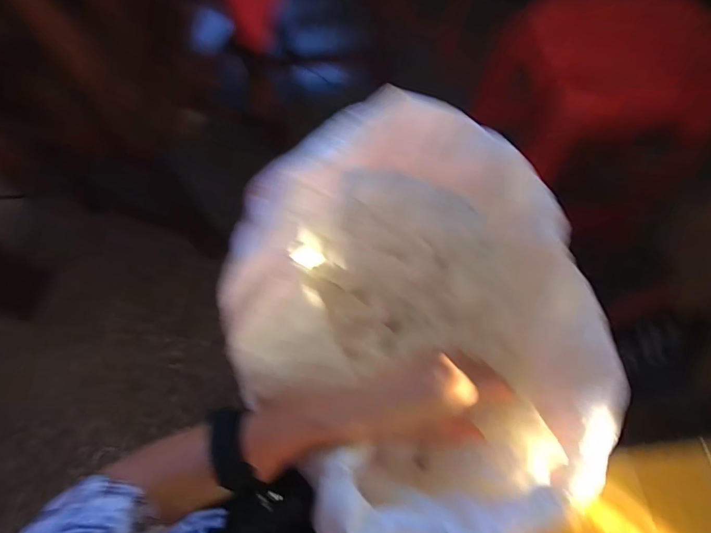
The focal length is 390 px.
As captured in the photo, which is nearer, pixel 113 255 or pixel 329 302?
pixel 329 302

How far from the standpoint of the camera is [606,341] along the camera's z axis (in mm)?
281

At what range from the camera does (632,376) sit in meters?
0.809

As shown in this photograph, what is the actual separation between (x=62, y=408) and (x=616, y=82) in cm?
129.5

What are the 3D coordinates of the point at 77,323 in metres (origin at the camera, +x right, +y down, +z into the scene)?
(-0.658, 0.139, 0.930)

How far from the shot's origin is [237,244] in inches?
13.01

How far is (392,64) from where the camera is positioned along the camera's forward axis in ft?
3.366

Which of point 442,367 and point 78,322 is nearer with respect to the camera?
point 442,367

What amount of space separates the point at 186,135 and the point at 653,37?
957mm

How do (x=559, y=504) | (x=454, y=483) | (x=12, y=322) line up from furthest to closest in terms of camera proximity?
1. (x=12, y=322)
2. (x=454, y=483)
3. (x=559, y=504)

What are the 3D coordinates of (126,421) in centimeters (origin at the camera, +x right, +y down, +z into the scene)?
(-53.3, 36.5, 89.7)

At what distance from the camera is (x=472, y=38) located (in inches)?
36.25

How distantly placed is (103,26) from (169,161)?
436 millimetres

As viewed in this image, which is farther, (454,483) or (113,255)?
(113,255)

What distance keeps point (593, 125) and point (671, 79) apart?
11.6 cm

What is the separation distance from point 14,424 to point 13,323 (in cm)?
22.5

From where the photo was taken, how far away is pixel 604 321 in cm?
28.8

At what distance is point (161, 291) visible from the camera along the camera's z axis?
3.248 feet

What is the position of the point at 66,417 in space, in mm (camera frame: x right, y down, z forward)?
(-660, 348, 882)

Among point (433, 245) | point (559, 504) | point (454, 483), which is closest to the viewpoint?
point (559, 504)

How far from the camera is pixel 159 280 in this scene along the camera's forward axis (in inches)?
39.10

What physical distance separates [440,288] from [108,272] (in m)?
0.871

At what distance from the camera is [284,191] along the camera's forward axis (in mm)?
327
